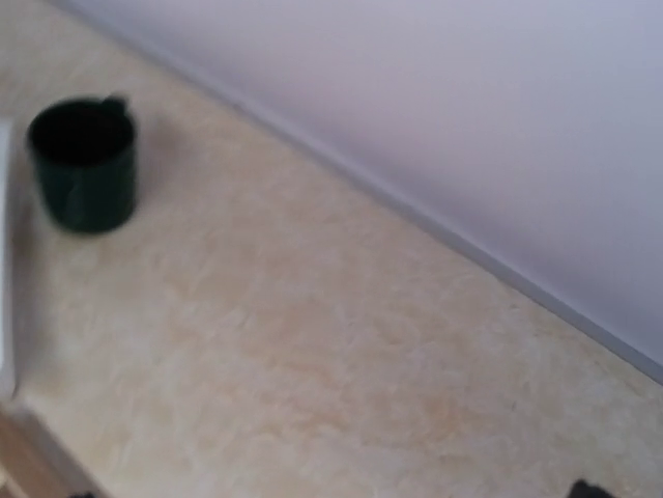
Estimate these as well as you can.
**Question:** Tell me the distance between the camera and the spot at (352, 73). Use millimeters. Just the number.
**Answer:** 518

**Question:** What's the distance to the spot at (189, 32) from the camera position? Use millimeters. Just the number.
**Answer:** 605

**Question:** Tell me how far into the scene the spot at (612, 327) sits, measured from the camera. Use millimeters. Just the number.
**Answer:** 520

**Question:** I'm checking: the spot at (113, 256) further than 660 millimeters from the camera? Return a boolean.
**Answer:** False

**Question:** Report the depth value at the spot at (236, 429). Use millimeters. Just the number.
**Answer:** 365

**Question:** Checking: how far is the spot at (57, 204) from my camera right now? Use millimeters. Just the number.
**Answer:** 402

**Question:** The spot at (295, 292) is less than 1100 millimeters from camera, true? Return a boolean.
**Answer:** True

